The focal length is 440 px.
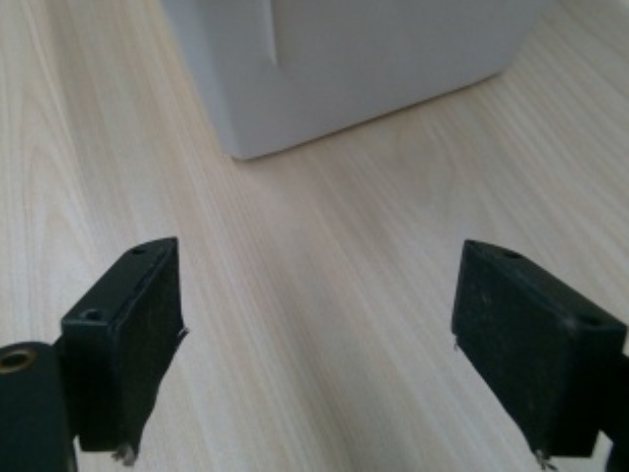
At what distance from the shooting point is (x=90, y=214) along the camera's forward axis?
0.691 feet

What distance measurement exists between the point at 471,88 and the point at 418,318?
127 millimetres

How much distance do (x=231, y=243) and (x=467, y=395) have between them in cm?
11.8

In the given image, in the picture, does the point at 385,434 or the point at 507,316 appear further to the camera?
the point at 385,434

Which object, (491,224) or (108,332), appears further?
(491,224)

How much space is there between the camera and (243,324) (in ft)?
0.62

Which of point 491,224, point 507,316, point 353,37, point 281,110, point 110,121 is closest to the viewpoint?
point 507,316

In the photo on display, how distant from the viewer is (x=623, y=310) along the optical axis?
0.636 feet

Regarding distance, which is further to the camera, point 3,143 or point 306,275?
point 3,143

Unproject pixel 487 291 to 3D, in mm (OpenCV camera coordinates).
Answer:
(34, 11, 91)

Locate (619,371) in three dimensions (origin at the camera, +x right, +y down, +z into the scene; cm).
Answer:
(4.6, 2.0, 7.1)

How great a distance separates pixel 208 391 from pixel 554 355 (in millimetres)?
141

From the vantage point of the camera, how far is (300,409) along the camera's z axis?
177 mm

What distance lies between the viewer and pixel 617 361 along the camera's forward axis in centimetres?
7.1

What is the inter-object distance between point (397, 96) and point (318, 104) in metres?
0.04

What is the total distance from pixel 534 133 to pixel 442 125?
0.144 feet

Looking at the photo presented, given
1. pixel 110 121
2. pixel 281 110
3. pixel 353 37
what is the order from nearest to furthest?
pixel 353 37
pixel 281 110
pixel 110 121

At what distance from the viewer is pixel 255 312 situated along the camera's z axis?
193 millimetres

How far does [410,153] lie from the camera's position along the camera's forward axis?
0.22 metres

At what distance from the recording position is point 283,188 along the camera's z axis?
216 millimetres

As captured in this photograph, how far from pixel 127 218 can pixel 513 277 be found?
18.0 cm

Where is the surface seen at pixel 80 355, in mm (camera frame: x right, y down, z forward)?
(-36, 18, 64)

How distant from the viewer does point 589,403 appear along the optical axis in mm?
73
